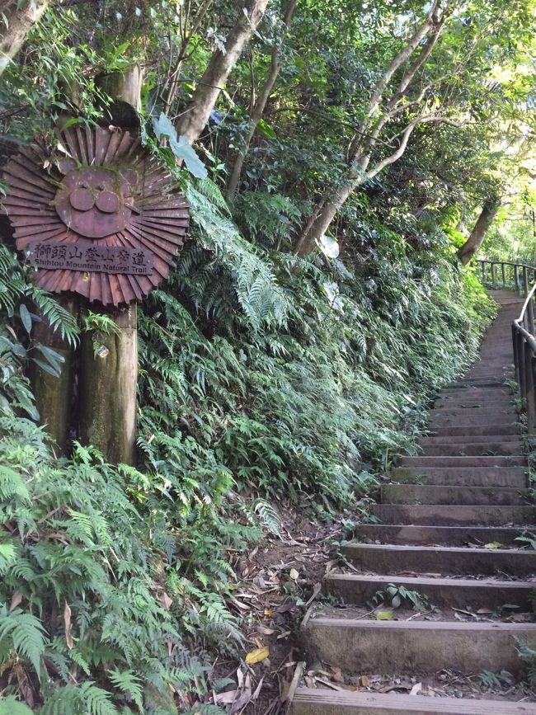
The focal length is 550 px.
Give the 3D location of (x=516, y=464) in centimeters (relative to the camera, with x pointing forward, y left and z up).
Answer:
(476, -216, -93)

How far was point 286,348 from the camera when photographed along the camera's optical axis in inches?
212

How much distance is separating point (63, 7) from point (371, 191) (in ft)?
22.8

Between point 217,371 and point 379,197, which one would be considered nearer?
point 217,371

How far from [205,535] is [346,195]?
4598 mm

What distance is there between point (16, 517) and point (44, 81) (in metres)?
2.29

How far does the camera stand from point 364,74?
660 centimetres

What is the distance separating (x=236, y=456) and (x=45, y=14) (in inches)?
114

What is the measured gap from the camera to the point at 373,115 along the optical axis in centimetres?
721

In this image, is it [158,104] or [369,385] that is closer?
[158,104]

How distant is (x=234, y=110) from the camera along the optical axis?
5.62 meters

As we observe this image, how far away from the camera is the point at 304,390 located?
516 cm

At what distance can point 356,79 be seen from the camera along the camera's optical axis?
261 inches

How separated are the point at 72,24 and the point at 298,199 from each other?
3508 mm

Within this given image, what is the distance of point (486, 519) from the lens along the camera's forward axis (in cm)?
403

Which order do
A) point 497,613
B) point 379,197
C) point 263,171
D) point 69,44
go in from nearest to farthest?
point 497,613 → point 69,44 → point 263,171 → point 379,197

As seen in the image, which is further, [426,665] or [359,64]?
[359,64]

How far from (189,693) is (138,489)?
1017 millimetres

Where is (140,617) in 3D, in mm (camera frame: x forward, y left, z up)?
(2314, 538, -1096)

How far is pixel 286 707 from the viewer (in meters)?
2.44

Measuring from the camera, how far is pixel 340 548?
3691mm

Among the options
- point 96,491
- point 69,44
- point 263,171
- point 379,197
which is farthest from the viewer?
point 379,197

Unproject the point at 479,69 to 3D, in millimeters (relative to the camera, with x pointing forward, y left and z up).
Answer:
(7633, -2944, 4005)
